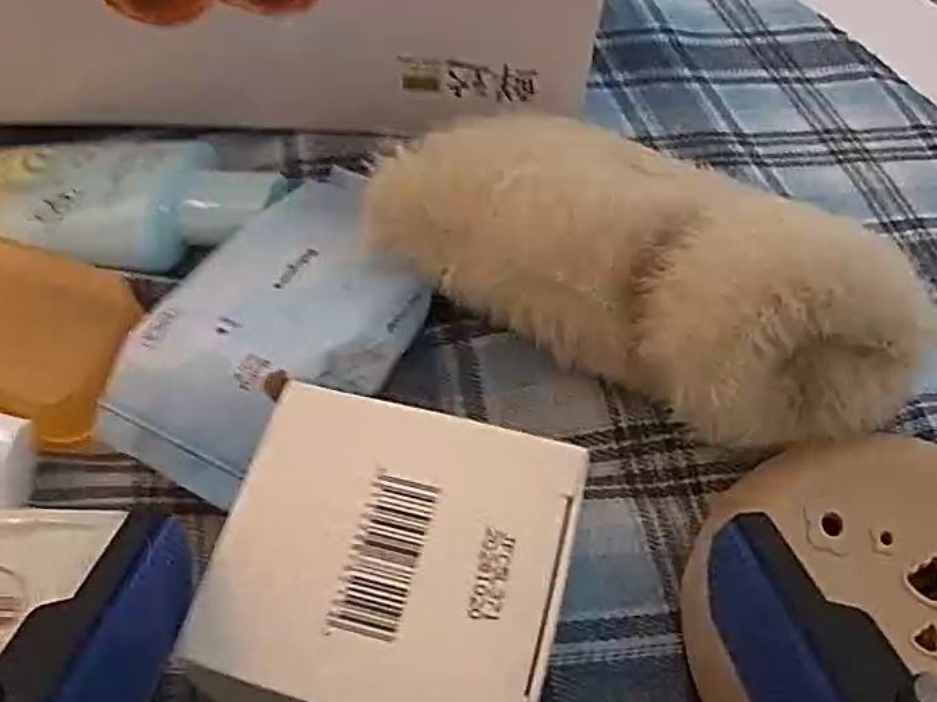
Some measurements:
Input: Nudge the blue pack a little leftward in the picture: are the tan disc and the blue pack then closer together or further apart?
Output: further apart
Input: From the camera's view, which side of the furry roll faces away from the blue pack, right or left, so a sideways reach there won't hit the blue pack?
Output: right
Input: If pixels are streamed from the bottom row upward, does the tan disc arrive after the blue pack?
Output: no
Input: After the wrist spins the camera half a turn around its viewing axis, where would the tan disc be relative to the furry roll: left or right?
Output: left
Input: Ranking the objects by how close they appear to the image's bottom edge, closest first, does the blue pack rank above the tan disc?
Output: no
